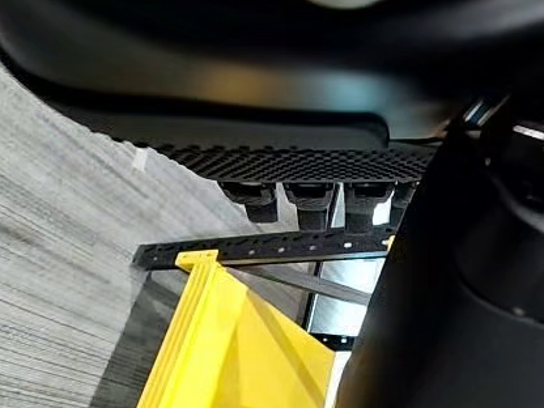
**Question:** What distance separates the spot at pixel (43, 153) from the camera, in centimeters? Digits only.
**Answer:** 65.4

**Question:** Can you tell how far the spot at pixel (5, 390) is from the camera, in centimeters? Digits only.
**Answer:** 58.0

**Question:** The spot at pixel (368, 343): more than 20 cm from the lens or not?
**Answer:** No.

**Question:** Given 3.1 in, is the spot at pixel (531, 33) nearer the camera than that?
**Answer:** Yes.

